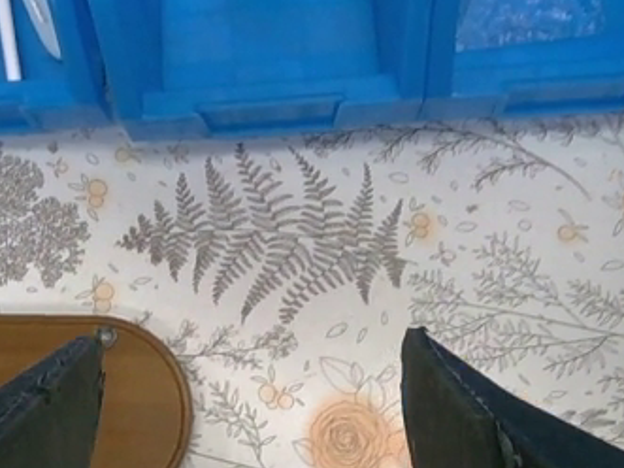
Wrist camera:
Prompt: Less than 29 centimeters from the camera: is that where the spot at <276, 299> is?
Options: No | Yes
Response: No

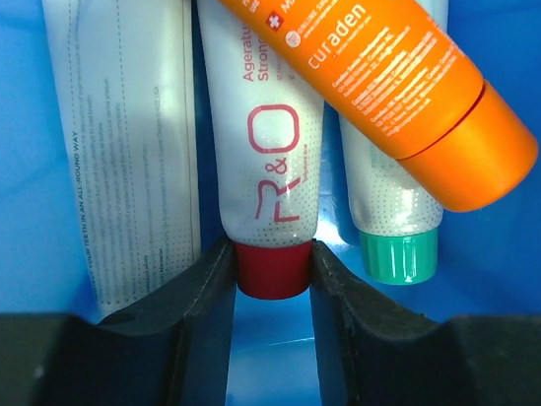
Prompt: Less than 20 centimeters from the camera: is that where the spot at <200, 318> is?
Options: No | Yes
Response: Yes

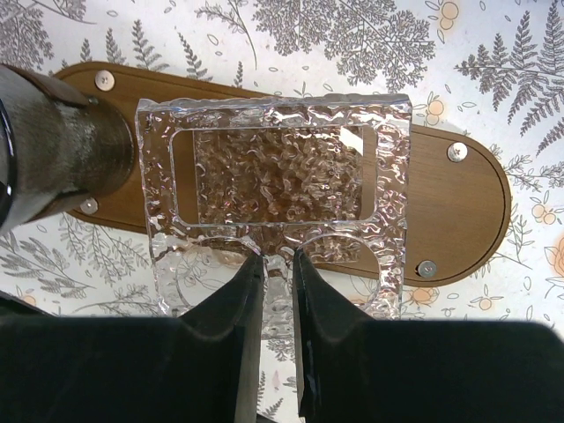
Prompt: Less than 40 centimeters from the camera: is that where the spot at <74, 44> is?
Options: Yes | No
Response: Yes

